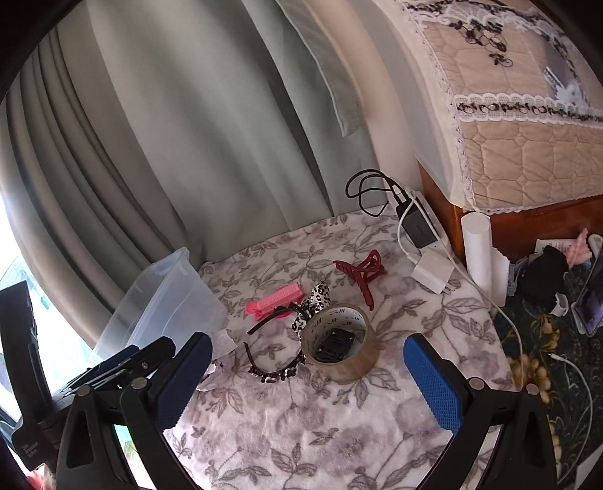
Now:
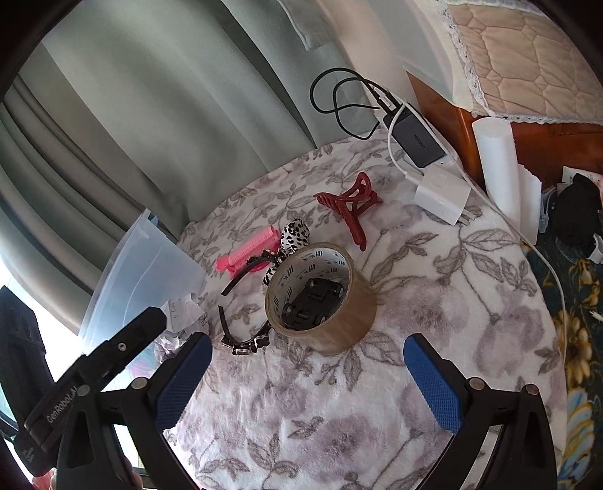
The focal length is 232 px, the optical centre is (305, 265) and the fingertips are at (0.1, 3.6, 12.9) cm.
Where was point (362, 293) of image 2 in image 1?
[371, 340]
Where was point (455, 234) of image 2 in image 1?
[439, 301]
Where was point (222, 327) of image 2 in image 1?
[249, 360]
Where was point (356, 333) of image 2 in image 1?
[364, 368]
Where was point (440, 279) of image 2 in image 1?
[425, 333]
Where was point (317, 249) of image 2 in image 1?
[341, 307]
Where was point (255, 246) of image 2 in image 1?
[283, 297]
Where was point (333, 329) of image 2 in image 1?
[349, 364]
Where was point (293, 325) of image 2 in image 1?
[324, 360]
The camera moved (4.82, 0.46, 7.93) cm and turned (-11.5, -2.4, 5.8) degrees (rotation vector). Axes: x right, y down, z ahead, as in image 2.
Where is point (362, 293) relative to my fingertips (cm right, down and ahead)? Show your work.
Match in image 1: (371, 340)
Lens distortion: too large to triangulate
Depth by eye ≈ 17.4 cm
Right of the camera = (x - centre x) · depth / focal length = (362 - 305) · 17.4 / 232 = 4.3 cm
Down from the camera = (y - centre y) · depth / focal length = (293 - 265) · 17.4 / 232 = 2.1 cm
From the fingertips = (right, down, depth) - fingertips = (4.3, 2.1, 17.4) - (0.1, 3.6, 12.9) = (4.2, -1.5, 4.5) cm
Between the fingers? no
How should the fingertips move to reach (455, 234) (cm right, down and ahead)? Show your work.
Match in image 1: (439, 301)
Lens distortion: too large to triangulate
Depth by eye ≈ 19.0 cm
Right of the camera ≈ 14.5 cm
Down from the camera ≈ -3.0 cm
From the fingertips = (right, down, depth) - fingertips = (14.5, -3.0, 19.0) - (0.1, 3.6, 12.9) = (14.4, -6.6, 6.1) cm
Between the fingers? no
